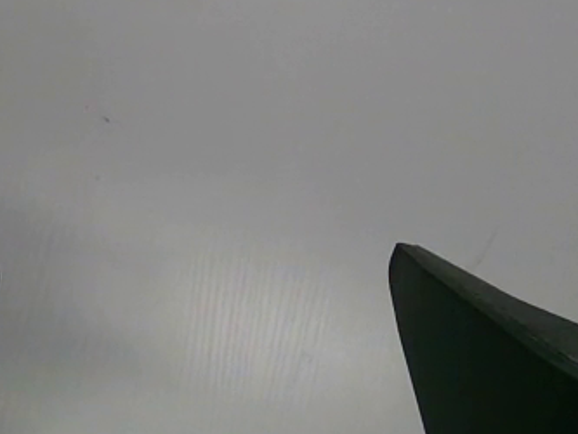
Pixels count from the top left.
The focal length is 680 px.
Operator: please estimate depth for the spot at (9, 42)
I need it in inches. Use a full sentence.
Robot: The range from the camera to the spot at (9, 42) is 14.0 in.
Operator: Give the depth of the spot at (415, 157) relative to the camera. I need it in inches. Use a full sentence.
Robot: Along the camera's viewing axis, the spot at (415, 157) is 16.7 in out.
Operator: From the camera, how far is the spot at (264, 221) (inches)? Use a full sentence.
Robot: The estimated depth of the spot at (264, 221) from the camera is 15.5 in.
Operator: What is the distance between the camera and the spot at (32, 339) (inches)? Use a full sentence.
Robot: From the lens, the spot at (32, 339) is about 13.7 in away.
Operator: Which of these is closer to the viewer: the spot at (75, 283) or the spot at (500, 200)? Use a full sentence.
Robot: Of the spot at (75, 283) and the spot at (500, 200), the one in front from the camera's view is the spot at (75, 283).
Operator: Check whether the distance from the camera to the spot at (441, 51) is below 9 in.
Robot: nope
